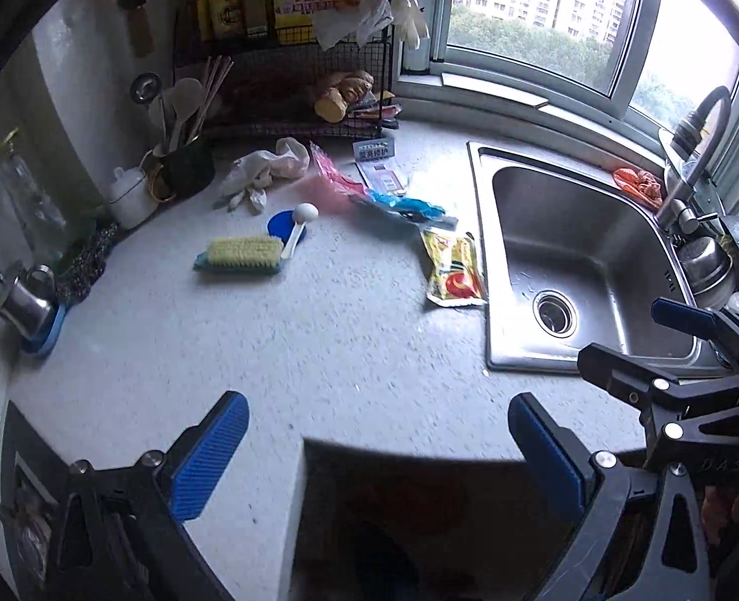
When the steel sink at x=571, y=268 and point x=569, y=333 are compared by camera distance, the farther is the steel sink at x=571, y=268.
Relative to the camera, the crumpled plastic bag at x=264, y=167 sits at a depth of 34.7 cm.
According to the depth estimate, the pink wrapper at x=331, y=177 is 34.3 cm from the camera.
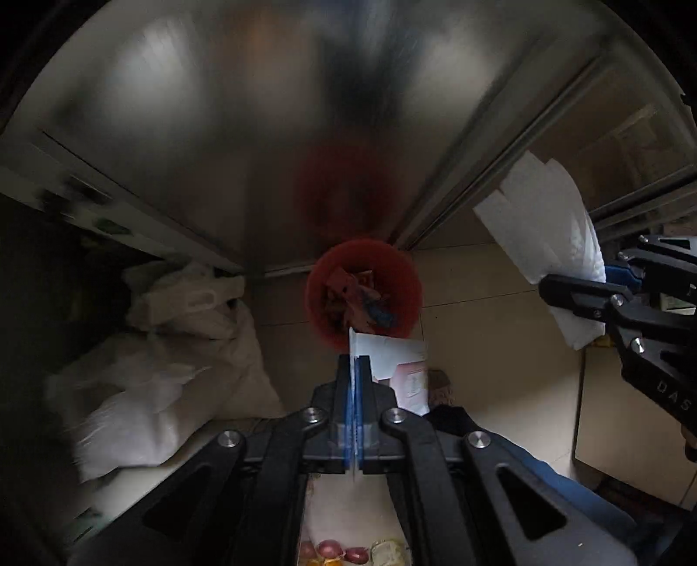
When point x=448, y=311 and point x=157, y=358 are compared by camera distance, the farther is point x=448, y=311.
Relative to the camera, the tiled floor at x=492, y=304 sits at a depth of 69.2 cm.
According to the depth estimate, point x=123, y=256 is 27.7 cm from the camera.
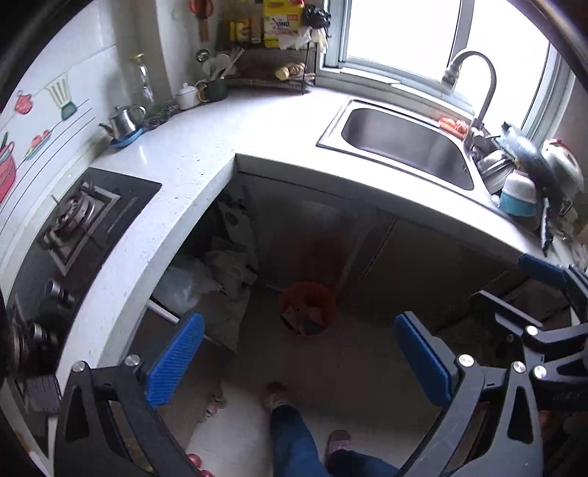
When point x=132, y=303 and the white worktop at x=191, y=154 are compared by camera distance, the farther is the white worktop at x=191, y=154.
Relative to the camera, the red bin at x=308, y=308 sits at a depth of 86.1 cm.
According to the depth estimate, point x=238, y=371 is 83.3 cm from the camera.
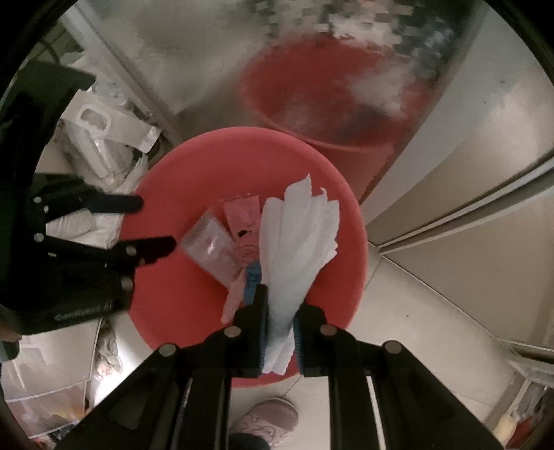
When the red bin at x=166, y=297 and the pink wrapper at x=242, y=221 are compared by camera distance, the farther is the pink wrapper.
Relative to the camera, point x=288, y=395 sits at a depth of 33.2 cm.
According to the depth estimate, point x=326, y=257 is 11.6 cm from the camera.
